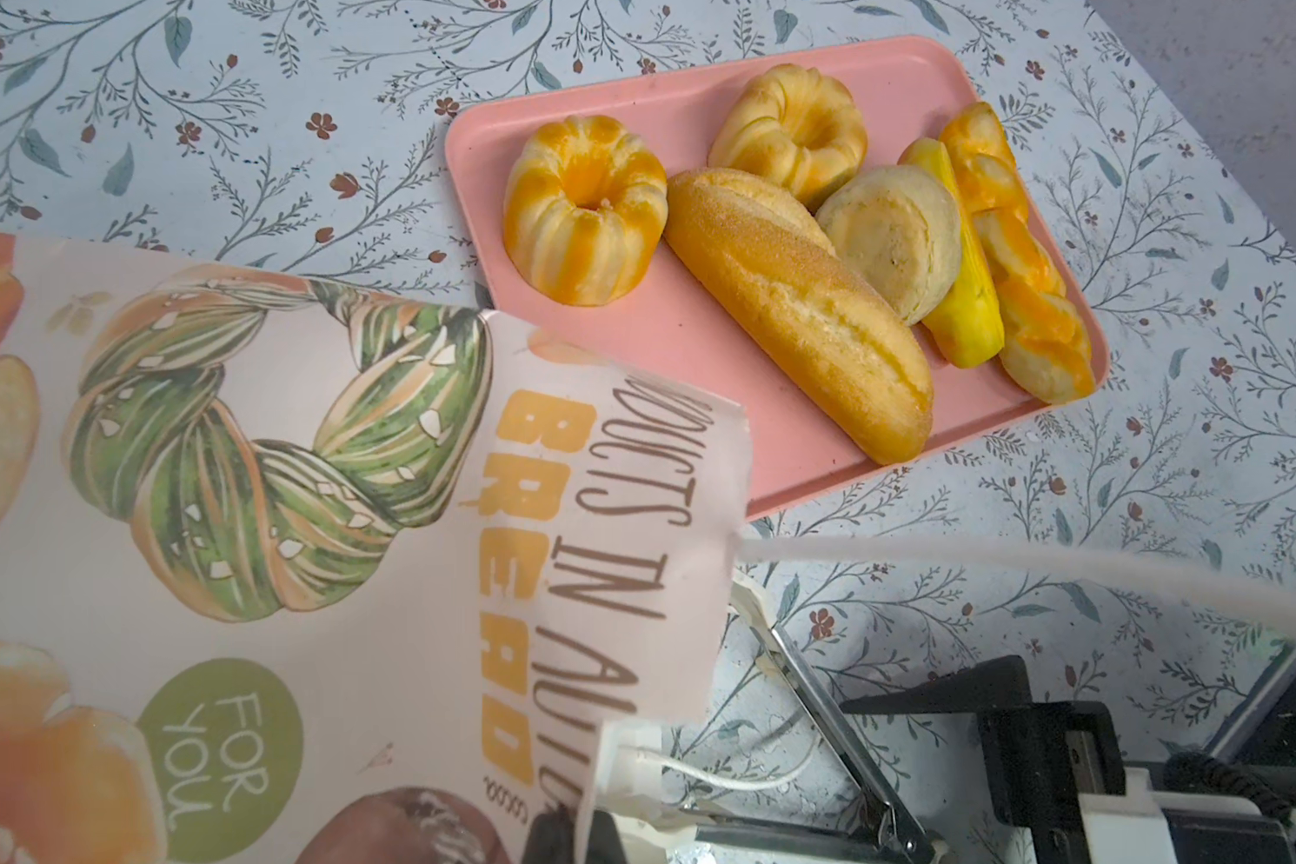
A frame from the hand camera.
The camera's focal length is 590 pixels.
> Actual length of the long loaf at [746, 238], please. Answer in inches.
7.5 in
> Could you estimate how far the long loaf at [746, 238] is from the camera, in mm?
307 mm
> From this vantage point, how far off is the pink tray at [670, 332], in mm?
344 mm
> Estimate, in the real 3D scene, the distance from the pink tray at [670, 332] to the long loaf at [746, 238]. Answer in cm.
6.2 cm
